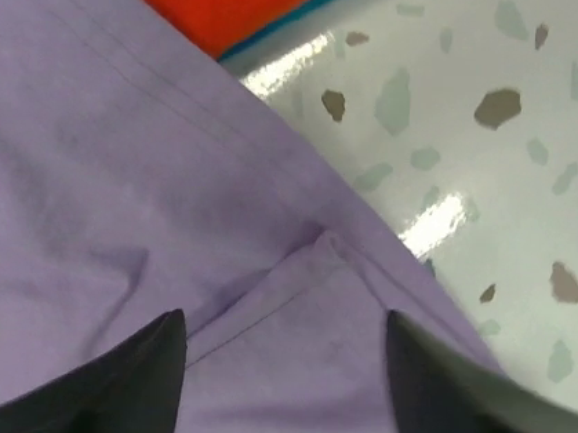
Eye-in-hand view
Q: From this vantage point, how far off is the spot at (298, 215)?
A: 22.2 cm.
Q: How far do you reckon the spot at (460, 171) is from the spot at (540, 276)?
A: 5.7 cm.
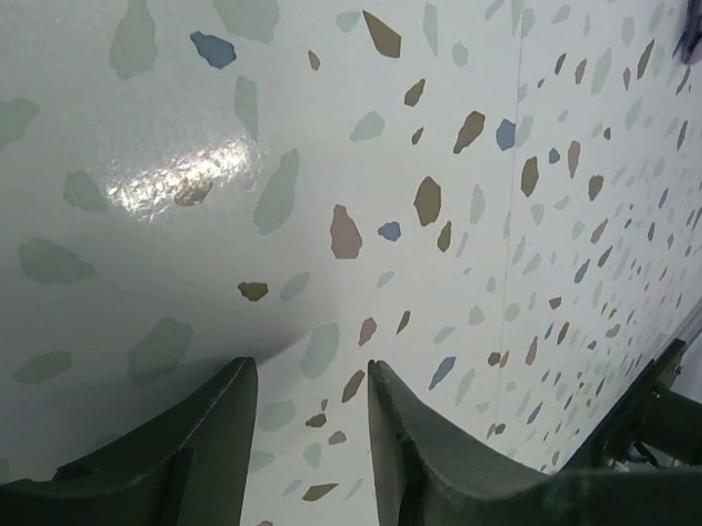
Q: From this vantage point, how far off is the spot at (177, 239)?
A: 12.1 cm.
Q: How far do you reckon the spot at (509, 66) is from the spot at (134, 1)?
A: 13.9 cm.
